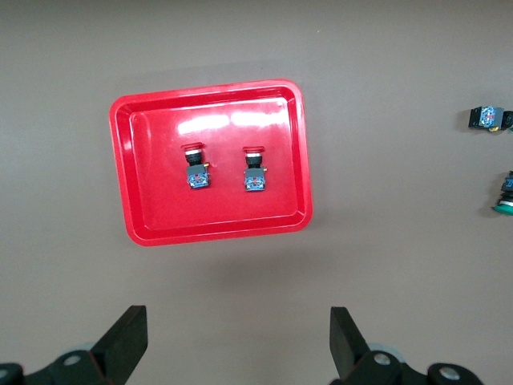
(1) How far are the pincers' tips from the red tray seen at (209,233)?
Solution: 39.4 cm
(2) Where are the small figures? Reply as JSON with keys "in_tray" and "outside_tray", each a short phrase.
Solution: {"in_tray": "two figures side by side", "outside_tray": "two figures at the right edge of the view"}
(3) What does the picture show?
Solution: Several small toy-like figures lie on a plain grey surface, some in a shallow tray, with dark gripper parts at the bottom edge.
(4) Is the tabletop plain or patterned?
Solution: Plain
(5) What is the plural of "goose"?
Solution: Geese
